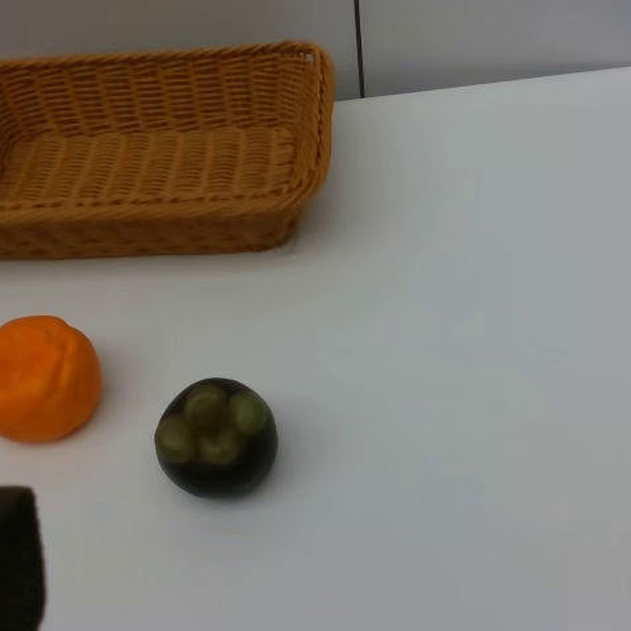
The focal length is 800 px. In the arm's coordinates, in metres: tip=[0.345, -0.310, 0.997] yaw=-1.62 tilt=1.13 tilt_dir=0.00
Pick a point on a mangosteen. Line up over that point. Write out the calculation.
Mangosteen: at (217, 438)
Going straight down, the gripper lands: below the image
Offset right in the image ≈ -0.063 m
Offset up in the image ≈ 0.156 m
Image right, in the arm's axes = (cos(yaw), sin(yaw)) = (cos(-1.62), sin(-1.62)) = (-0.049, -0.999)
Image up, in the arm's axes = (-sin(yaw), cos(yaw)) = (0.999, -0.049)
Move = offset right · image right + offset up · image up = -0.063 · (-0.049, -0.999) + 0.156 · (0.999, -0.049) = (0.159, 0.055) m
Goal = tip + move = (0.345, -0.310) + (0.159, 0.055) = (0.504, -0.255) m
Length of the move = √(0.159² + 0.055²) = 0.168 m
Lined up before the move (within 0.02 m)? 0.168 ≥ 0.02, so no
